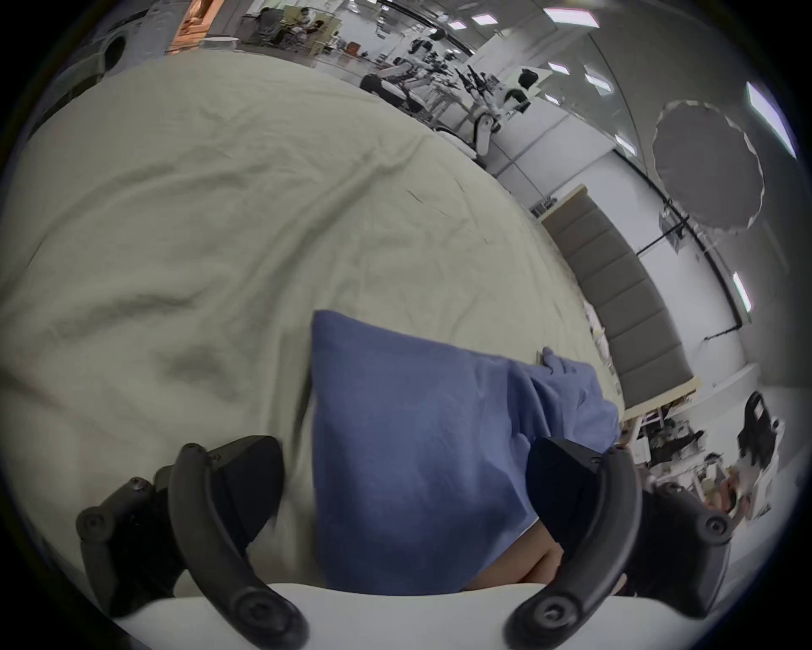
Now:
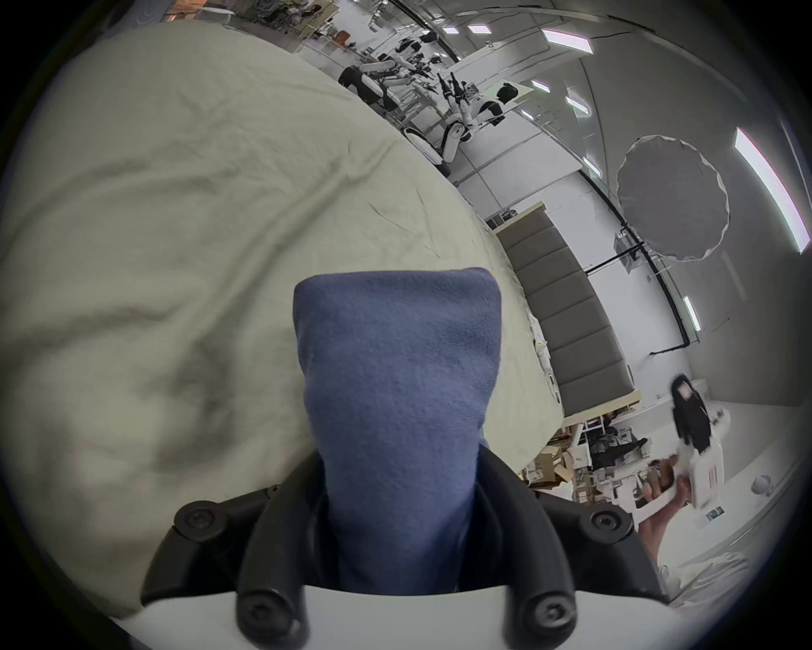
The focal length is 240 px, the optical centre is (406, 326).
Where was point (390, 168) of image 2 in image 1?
[424, 159]
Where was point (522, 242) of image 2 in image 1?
[569, 227]
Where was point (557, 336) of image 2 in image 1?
[614, 322]
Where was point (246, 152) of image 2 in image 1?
[273, 149]
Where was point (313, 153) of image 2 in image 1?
[343, 147]
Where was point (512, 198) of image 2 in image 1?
[552, 185]
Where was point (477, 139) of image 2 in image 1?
[507, 129]
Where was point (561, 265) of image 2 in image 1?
[610, 248]
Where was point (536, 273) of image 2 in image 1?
[587, 259]
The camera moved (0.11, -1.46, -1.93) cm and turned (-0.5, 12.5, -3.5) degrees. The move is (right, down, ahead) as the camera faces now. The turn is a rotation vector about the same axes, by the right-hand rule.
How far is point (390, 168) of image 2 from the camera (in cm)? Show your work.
Same point in image 1: (424, 159)
Lens distortion: too large to triangulate
Estimated depth: about 41.6 cm
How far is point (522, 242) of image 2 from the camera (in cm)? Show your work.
Same point in image 1: (569, 227)
Lens distortion: too large to triangulate
Estimated depth: about 122.4 cm
